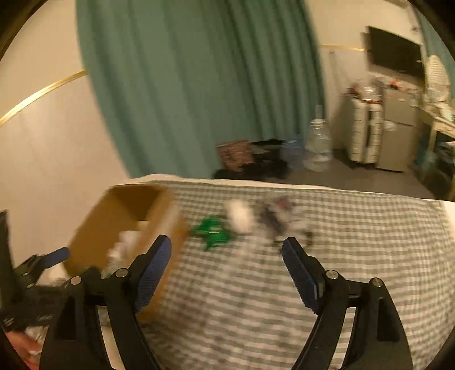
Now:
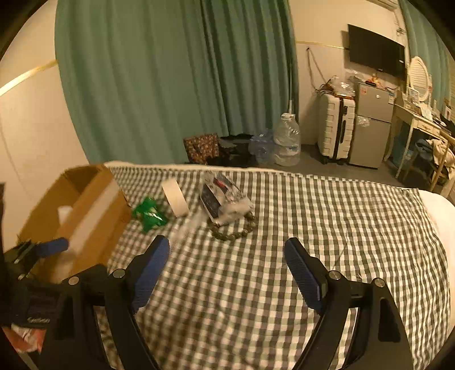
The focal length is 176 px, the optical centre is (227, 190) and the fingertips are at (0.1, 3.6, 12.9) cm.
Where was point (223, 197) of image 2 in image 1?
[284, 215]
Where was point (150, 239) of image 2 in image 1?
[212, 255]
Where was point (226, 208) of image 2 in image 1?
[288, 226]
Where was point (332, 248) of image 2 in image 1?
[372, 258]
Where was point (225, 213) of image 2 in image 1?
[285, 231]
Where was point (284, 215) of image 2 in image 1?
[332, 229]
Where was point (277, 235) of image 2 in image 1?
[328, 248]
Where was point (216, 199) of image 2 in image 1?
[276, 218]
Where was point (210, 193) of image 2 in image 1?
[271, 211]
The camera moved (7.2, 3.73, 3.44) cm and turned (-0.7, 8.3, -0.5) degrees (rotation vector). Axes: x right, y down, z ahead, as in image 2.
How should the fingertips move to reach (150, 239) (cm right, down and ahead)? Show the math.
Same point in image 1: (212, 255)
Lens distortion: too large to triangulate
Depth by eye ≈ 32.5 cm
Right of the camera ≈ -15.7 cm
Down from the camera ≈ 10.1 cm
Offset = (right, down, depth) − fingertips = (-15.7, 10.1, 32.5) − (0.1, 3.6, 12.9) = (-15.8, 6.5, 19.6) cm
Between the fingers? no
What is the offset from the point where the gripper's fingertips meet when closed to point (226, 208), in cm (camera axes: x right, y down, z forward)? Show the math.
Same point in image 1: (288, 226)
Lens distortion: too large to triangulate
Depth by eye ≈ 31.6 cm
Right of the camera = (x − centre x) × depth ÷ focal length = (226 − 227) × 31.6 ÷ 176 = -0.2 cm
Down from the camera = (y − centre y) × depth ÷ focal length = (208 − 190) × 31.6 ÷ 176 = 3.2 cm
Offset = (right, down, depth) − fingertips = (-0.2, 3.2, 31.6) − (0.1, 3.6, 12.9) = (-0.3, -0.4, 18.7) cm
Between the fingers? no
